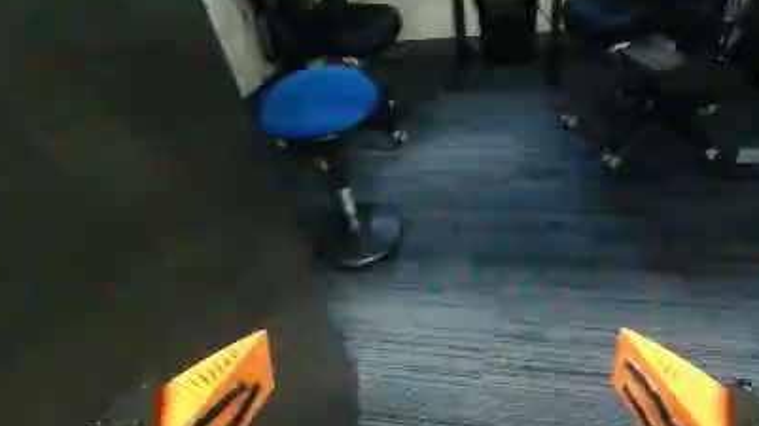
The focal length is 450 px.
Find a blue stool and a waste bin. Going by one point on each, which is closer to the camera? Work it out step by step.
Blue stool: pixel (318, 103), depth ≈ 116.9 cm
Waste bin: pixel (508, 2), depth ≈ 247.0 cm
Compare the depths: 116.9 < 247.0
Closer to the camera: blue stool
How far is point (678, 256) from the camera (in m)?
1.367
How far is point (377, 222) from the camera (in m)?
1.524
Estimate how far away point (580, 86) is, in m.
2.303
